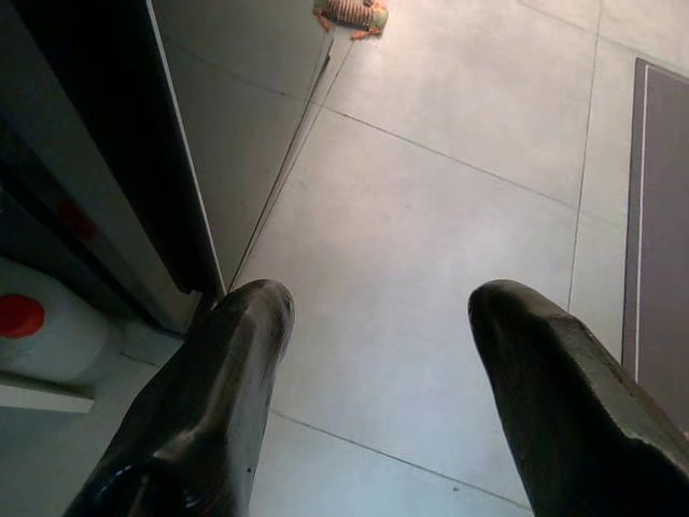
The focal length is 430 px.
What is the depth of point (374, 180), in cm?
90.4
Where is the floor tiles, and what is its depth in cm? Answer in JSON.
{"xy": [431, 238], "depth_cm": 87.9}
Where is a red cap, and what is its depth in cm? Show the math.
Location: (38, 324)
Edges: (22, 294), (22, 337)
Size in the image = 337 - 294 = 43 px
True size: about 4.5 cm
Distance from the camera = focal length * true size / size in the image = 430 * 4.5 / 43 = 45.0 cm
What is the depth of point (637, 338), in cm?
87.9
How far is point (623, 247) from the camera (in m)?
0.956
